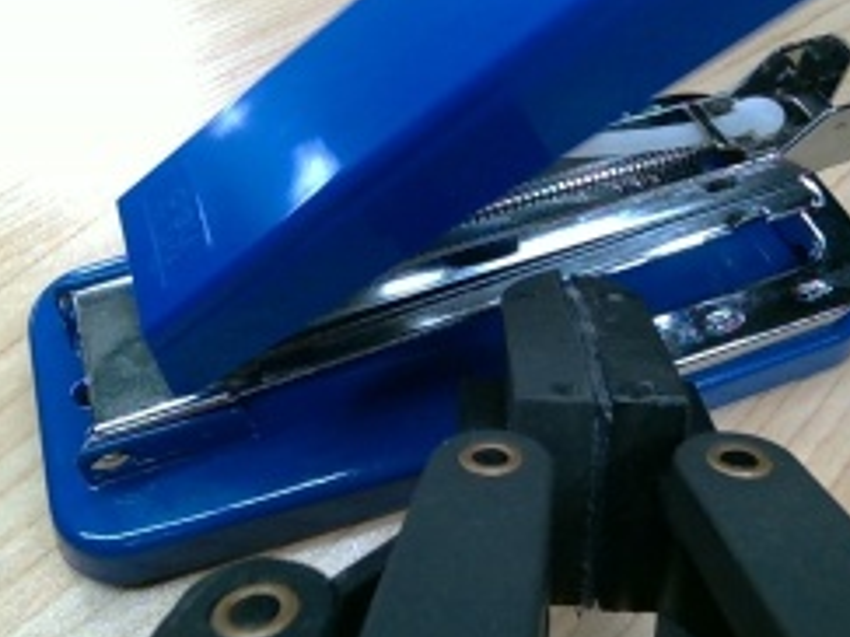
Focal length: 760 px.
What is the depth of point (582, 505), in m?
0.07
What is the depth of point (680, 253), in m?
0.12
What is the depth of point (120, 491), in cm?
9.8
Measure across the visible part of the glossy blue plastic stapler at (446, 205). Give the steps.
True span ≈ 12.9 cm
Opposite edges: (32, 340), (841, 78)
Apparent span = √((841 - 32)² + (340 - 78)²) = 850 px
